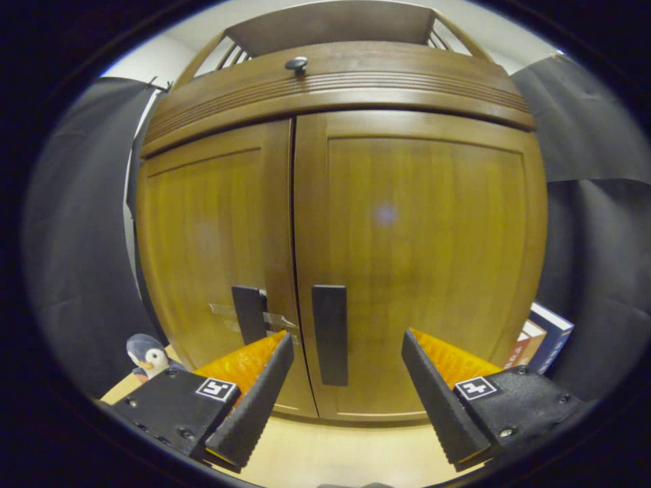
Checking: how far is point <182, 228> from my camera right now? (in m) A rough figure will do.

0.24 meters or so.

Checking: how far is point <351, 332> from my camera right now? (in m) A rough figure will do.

0.22 meters or so.

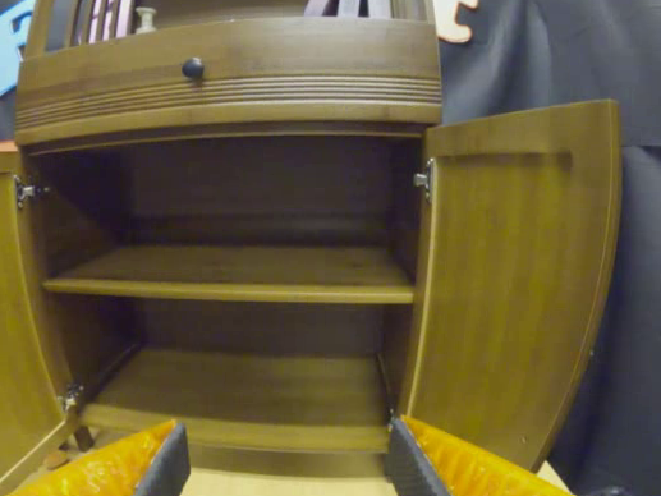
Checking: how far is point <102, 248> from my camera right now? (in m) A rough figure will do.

0.70 meters or so.

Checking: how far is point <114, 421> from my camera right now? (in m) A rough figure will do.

0.58 meters or so.

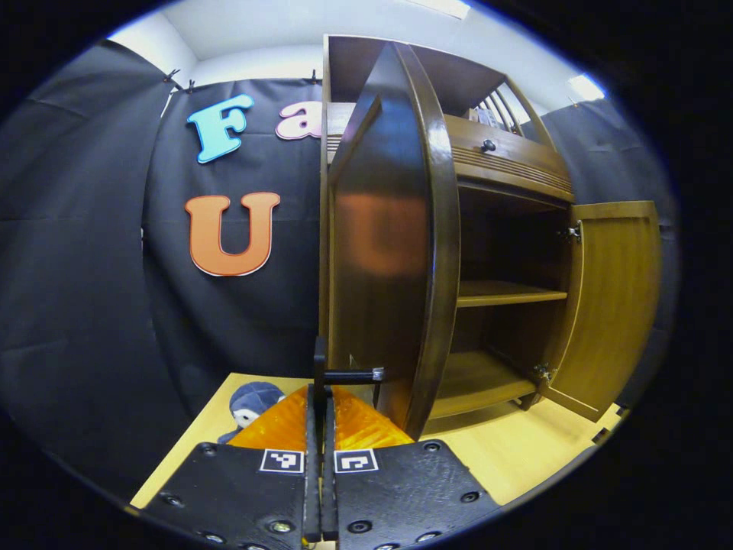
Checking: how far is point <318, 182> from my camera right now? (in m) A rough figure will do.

0.70 meters or so.

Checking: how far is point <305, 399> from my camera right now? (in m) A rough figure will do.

0.11 meters or so.

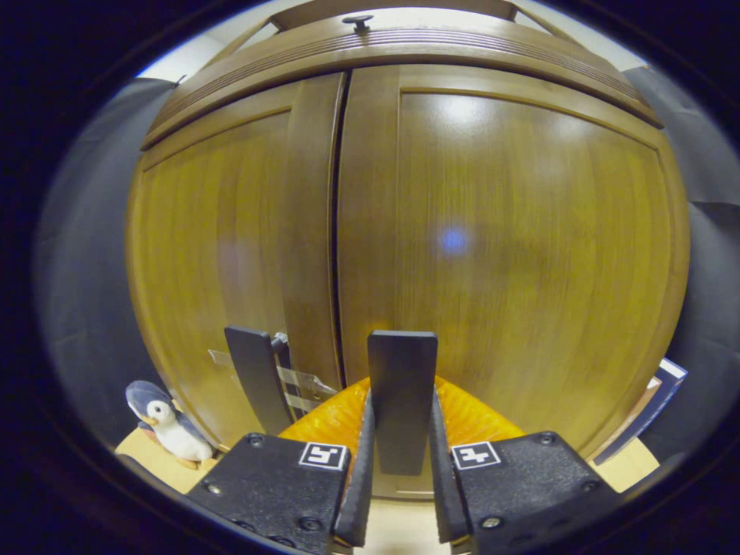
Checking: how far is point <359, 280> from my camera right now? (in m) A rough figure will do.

0.13 meters or so.

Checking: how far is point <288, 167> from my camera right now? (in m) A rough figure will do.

0.13 meters or so.

